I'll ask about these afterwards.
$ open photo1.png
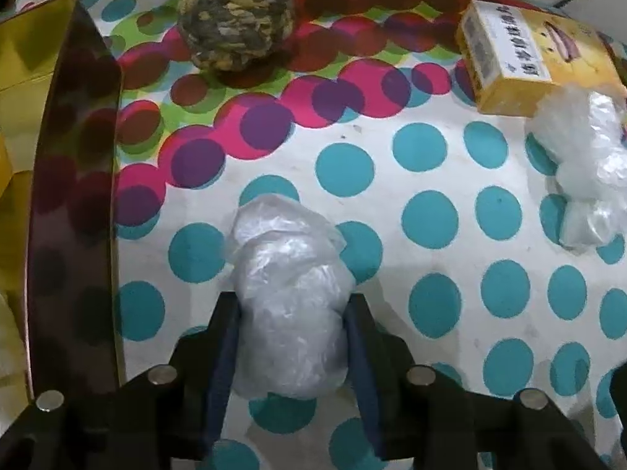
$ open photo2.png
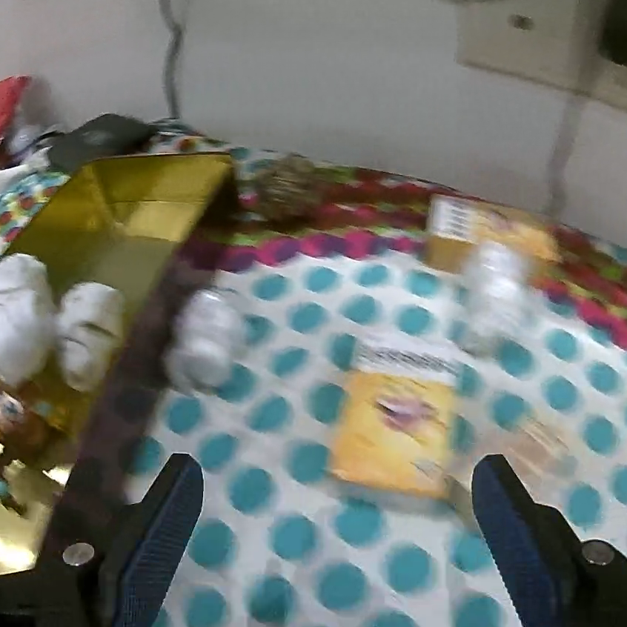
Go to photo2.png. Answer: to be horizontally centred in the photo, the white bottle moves right.
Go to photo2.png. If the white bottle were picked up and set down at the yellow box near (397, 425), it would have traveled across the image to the right.
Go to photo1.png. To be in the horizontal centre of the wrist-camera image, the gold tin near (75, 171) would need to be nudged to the right.
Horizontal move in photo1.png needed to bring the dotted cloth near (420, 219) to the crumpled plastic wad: left.
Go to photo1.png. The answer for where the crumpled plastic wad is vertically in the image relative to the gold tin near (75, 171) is down.
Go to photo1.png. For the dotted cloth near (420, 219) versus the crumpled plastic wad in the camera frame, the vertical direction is up.
